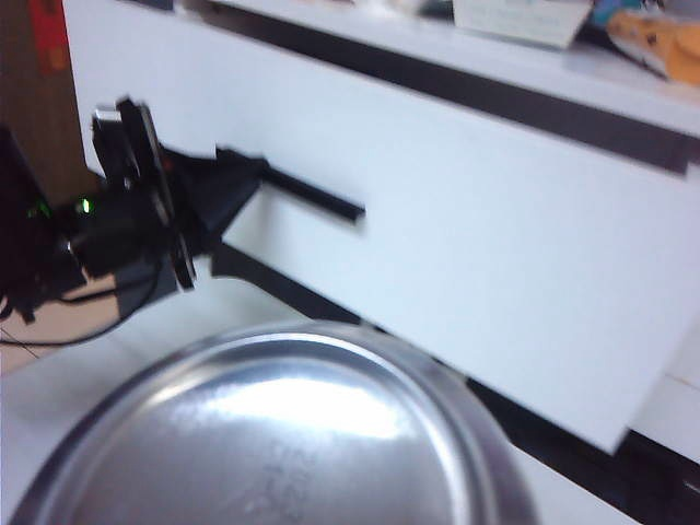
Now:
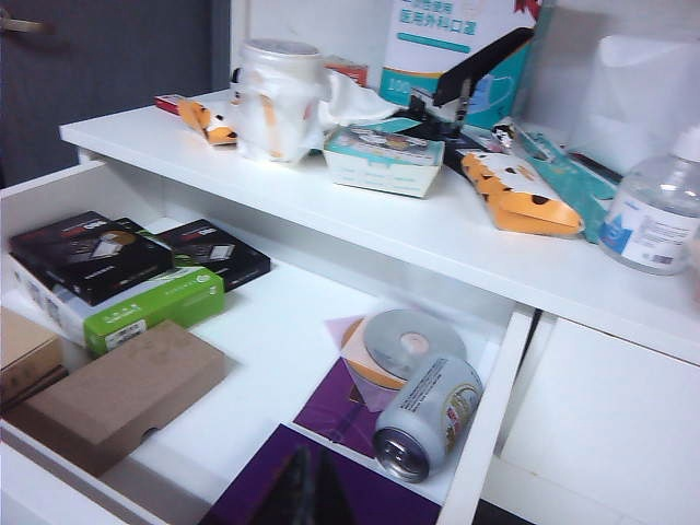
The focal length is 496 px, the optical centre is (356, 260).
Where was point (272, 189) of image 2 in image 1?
[390, 24]
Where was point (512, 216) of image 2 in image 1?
[688, 61]
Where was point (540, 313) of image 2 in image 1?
out of view
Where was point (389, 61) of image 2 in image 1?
out of view
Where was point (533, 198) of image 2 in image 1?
out of view
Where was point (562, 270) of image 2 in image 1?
out of view
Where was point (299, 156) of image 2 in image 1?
[416, 4]
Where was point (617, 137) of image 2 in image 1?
out of view
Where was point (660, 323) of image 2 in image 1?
out of view
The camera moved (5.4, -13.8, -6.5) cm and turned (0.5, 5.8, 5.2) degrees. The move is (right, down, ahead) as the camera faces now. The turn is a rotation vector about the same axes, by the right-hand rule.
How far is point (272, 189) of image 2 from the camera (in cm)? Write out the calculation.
Match in image 1: (390, 24)
Lens distortion: small
With the camera's turn undone = (390, 24) rotated by (-0.5, -5.8, -5.2) degrees = (319, 29)
Disparity in y = 29 - 189 = -160 px
Pixels from centre = 29 - 260 = -231 px
Depth = (focal length · move down - pixels from centre · move ahead) / disparity = (496 · (-13.8) - (-231) · (-6.5)) / (-160) = (-6844.8 - 1501.5) / (-160) = -8346.3 / (-160) = 52.2 cm
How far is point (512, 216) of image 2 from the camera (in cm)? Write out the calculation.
Match in image 1: (688, 61)
Lens distortion: small
With the camera's turn undone = (688, 61) rotated by (-0.5, -5.8, -5.2) degrees = (601, 52)
Disparity in y = 52 - 216 = -164 px
Pixels from centre = 52 - 260 = -208 px
Depth = (focal length · move down - pixels from centre · move ahead) / disparity = (496 · (-13.8) - (-208) · (-6.5)) / (-164) = (-6844.8 - 1352) / (-164) = -8196.8 / (-164) = 50.0 cm
